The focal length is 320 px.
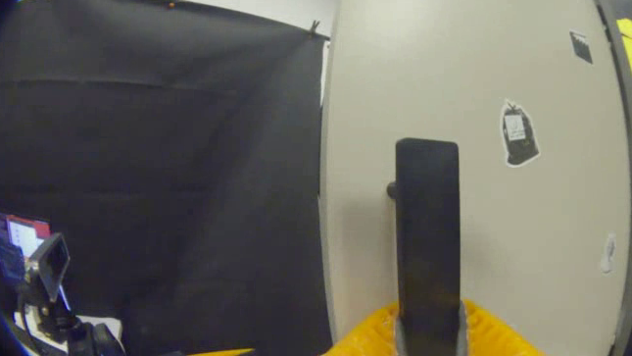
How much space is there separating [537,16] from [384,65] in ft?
0.602

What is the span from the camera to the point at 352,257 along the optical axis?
136mm

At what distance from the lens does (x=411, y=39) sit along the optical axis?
0.515 feet

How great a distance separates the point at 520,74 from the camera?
0.176 m

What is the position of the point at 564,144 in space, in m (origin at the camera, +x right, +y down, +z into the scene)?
(0.186, -0.031, 0.182)

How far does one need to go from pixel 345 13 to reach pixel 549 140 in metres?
0.173

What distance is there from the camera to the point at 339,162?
142 millimetres

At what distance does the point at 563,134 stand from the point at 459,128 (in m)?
0.112

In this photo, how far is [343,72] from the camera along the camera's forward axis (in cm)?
14.7

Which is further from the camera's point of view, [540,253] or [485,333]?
[540,253]

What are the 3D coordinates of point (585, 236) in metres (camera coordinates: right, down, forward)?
(0.217, 0.058, 0.182)

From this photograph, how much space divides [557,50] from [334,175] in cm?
23.7

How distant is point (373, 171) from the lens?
0.145m

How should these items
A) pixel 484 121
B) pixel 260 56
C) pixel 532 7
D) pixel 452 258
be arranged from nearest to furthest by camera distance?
pixel 452 258 → pixel 484 121 → pixel 532 7 → pixel 260 56

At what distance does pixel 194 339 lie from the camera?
35.33 inches

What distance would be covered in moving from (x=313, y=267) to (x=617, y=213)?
997 millimetres

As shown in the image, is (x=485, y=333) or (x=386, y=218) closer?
(x=485, y=333)

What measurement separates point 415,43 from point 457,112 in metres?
0.052

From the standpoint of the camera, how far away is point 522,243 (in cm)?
16.2

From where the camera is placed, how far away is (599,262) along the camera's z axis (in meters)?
0.188

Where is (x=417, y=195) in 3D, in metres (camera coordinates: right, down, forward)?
(0.040, 0.008, 0.117)

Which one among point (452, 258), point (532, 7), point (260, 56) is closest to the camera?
point (452, 258)

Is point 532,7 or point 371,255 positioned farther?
point 532,7
